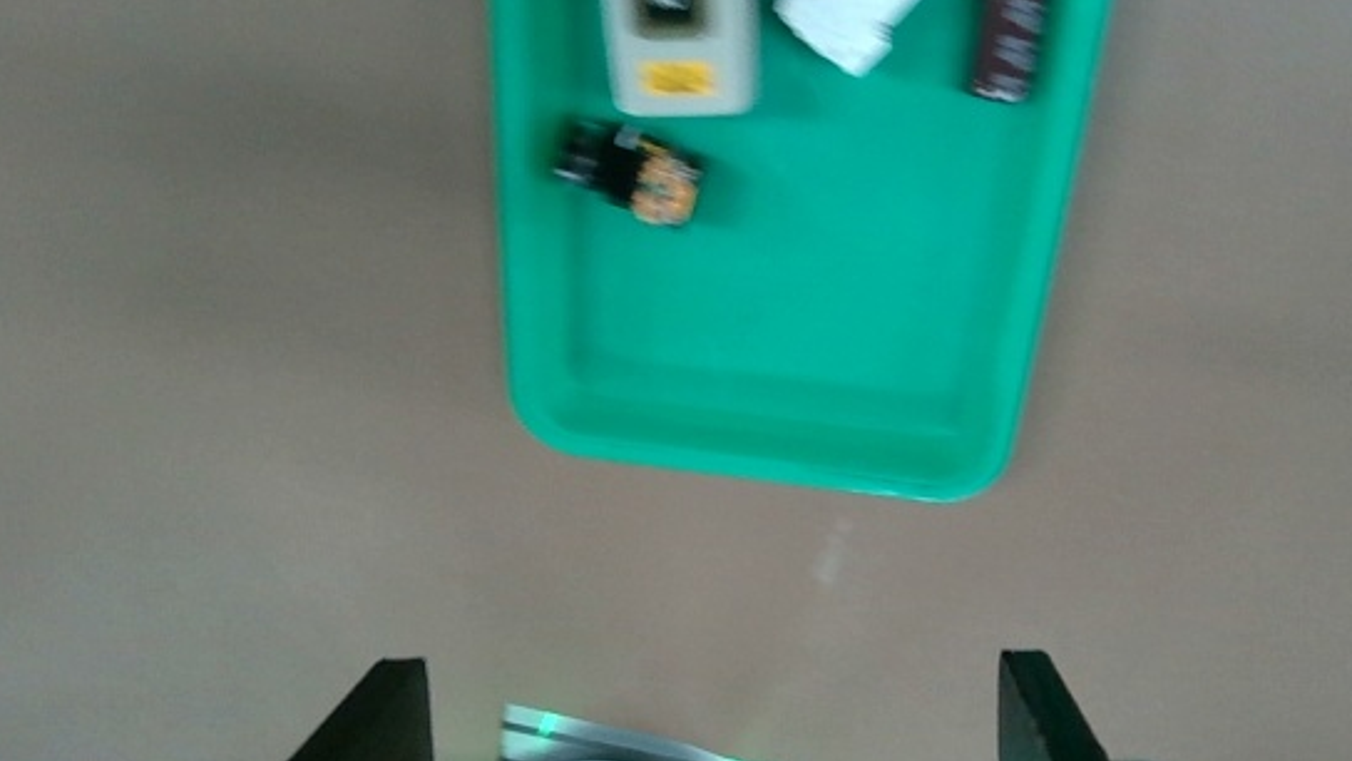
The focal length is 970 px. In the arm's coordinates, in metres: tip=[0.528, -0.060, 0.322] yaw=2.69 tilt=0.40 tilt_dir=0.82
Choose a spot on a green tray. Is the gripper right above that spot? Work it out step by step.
Green tray: at (831, 332)
Where the gripper would land: (840, 126)
Offset right in the picture ≈ -0.004 m
Offset up in the picture ≈ -0.106 m
Picture right, in the arm's axes = (cos(yaw), sin(yaw)) = (cos(2.69), sin(2.69)) = (-0.900, 0.436)
Picture up, in the arm's axes = (-sin(yaw), cos(yaw)) = (-0.436, -0.900)
Move = offset right × picture right + offset up × picture up = -0.004 × (-0.900, 0.436) + (-0.106) × (-0.436, -0.900) = (0.050, 0.094) m
Target = tip + move = (0.528, -0.060) + (0.050, 0.094) = (0.578, 0.034) m
Distance to move = √(0.050² + 0.094²) = 0.106 m
Lined up (within 0.02 m)? 0.106 ≥ 0.02, so no
